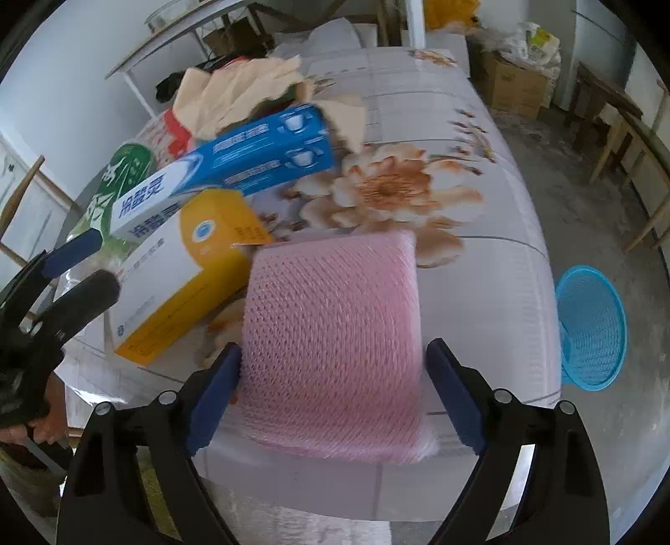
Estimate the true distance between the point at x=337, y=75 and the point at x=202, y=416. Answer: Approximately 40.4 cm.
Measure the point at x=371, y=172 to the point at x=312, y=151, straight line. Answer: Approximately 4.6 cm.
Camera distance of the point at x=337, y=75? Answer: Approximately 28.8 cm.
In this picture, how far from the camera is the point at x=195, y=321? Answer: Approximately 15.1 cm.
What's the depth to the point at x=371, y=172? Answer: Approximately 18.1 cm.
